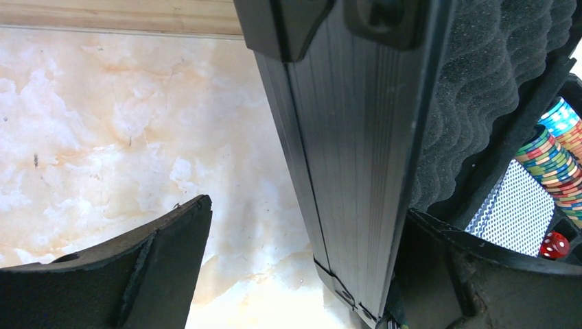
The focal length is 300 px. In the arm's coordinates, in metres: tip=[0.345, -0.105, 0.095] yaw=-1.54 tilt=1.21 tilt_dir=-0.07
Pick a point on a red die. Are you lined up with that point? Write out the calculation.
Red die: at (554, 248)
Going straight down, the gripper lands at: (268, 222)
Gap right in the image ≈ 0.256 m
Gap up in the image ≈ -0.017 m
Image right, in the arm's axes = (cos(yaw), sin(yaw)) = (cos(-1.54), sin(-1.54)) = (0.031, -1.000)
Image up, in the arm's axes = (-sin(yaw), cos(yaw)) = (1.000, 0.031)
Move = gap right × image right + gap up × image up = 0.256 × (0.031, -1.000) + (-0.017) × (1.000, 0.031) = (-0.009, -0.257) m
New position = tip + move = (0.345, -0.105) + (-0.009, -0.257) = (0.336, -0.362) m
Length of the move = √((-0.009)² + (-0.257)²) = 0.257 m
Lined up (within 0.02 m)? 0.257 ≥ 0.02, so no
